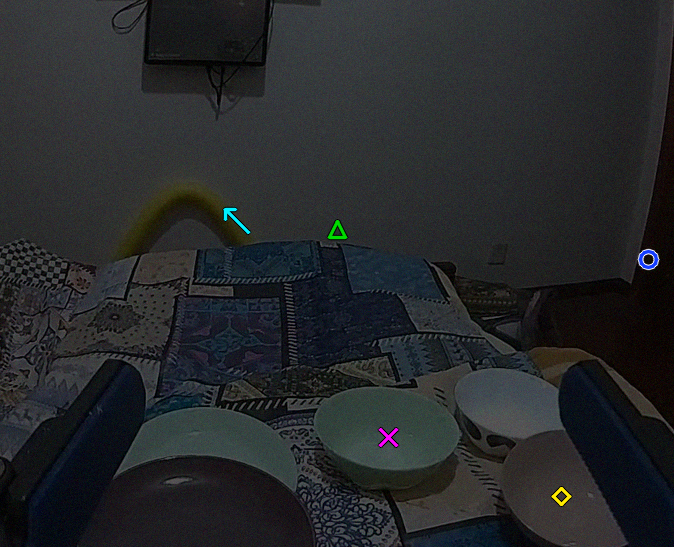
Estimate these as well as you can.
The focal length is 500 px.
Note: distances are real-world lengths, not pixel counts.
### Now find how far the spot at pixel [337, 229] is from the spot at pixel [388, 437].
I'd say 4.4 ft.

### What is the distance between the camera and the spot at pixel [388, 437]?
The spot at pixel [388, 437] sits about 1.7 ft away.

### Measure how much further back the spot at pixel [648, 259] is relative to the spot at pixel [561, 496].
Around 5.5 ft deeper.

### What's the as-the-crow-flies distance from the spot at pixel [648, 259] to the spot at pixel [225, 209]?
They're about 6.5 ft apart.

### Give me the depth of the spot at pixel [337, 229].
6.0 ft.

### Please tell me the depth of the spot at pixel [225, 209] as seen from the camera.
It's about 5.5 ft away.

